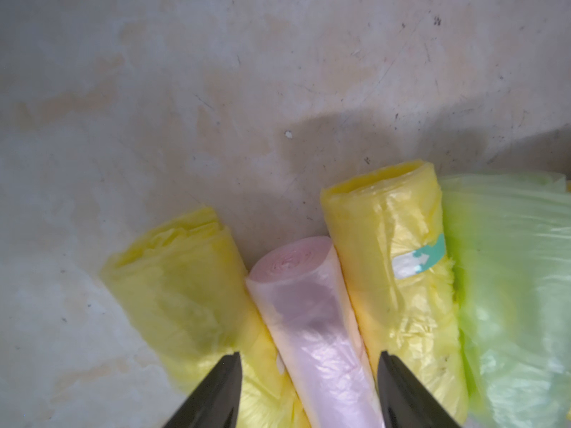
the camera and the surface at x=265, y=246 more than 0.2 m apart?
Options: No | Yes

No

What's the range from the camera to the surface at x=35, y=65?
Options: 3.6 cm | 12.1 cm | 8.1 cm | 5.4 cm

12.1 cm

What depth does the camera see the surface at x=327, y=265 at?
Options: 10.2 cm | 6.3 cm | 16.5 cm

10.2 cm

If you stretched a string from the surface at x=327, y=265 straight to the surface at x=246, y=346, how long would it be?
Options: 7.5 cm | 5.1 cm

5.1 cm

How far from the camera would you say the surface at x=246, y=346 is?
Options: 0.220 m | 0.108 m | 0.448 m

0.108 m

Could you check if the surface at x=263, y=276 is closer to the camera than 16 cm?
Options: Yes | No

Yes

